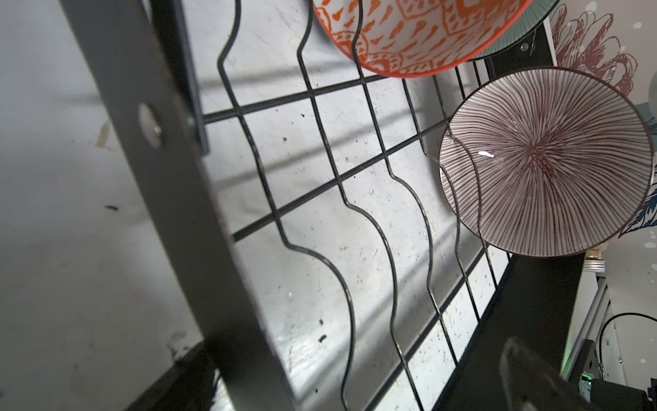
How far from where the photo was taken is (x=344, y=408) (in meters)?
0.15

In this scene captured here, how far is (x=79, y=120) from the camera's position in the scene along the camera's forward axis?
10.2 centimetres

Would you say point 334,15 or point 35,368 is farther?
point 334,15

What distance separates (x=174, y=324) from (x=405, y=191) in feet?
0.46

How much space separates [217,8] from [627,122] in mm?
214

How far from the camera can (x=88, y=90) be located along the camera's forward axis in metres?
0.10

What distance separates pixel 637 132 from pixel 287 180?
0.19 meters

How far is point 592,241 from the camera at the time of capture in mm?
168

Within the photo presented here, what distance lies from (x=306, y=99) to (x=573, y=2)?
0.70 meters

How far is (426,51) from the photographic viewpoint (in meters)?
0.14

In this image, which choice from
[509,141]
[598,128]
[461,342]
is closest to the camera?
[598,128]

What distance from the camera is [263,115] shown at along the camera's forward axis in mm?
136

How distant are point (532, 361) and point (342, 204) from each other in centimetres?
10.2

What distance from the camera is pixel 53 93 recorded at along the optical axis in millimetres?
98

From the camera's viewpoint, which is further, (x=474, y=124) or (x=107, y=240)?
(x=474, y=124)

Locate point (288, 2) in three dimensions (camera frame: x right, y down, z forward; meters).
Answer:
(-0.020, -0.097, 0.150)

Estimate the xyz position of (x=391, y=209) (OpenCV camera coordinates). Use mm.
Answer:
(40, 1, 185)

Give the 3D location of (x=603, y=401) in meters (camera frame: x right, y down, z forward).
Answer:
(0.315, 0.209, 0.337)

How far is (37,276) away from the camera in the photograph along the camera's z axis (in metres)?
0.10

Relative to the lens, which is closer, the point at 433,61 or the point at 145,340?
the point at 145,340

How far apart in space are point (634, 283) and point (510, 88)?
2.087ft

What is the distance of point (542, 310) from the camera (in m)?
0.19

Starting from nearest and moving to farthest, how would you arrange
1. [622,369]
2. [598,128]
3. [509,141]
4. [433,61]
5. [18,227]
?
[18,227], [433,61], [598,128], [509,141], [622,369]
